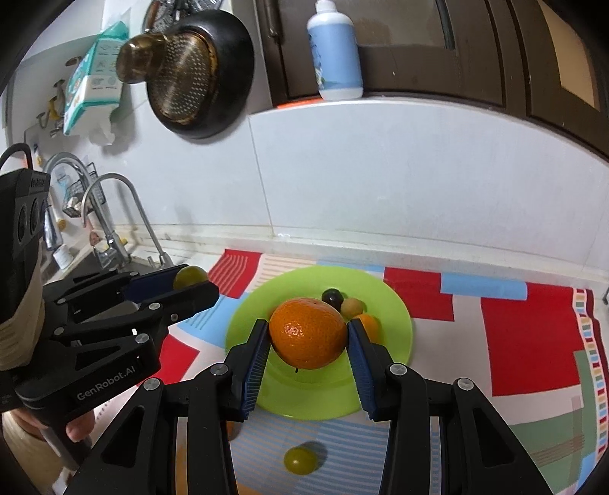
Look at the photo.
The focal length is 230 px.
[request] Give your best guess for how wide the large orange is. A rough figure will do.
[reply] 0.04 metres.
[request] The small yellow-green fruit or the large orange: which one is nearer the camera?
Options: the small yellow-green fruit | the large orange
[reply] the large orange
